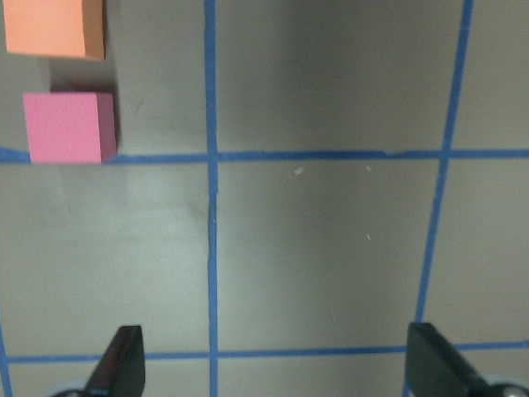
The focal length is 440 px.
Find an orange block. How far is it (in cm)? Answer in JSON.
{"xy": [58, 28], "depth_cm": 34.4}
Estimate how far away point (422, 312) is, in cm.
50.7
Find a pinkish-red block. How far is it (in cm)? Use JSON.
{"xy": [70, 126], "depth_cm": 36.2}
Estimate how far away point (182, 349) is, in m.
0.504
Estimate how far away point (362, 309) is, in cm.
50.1
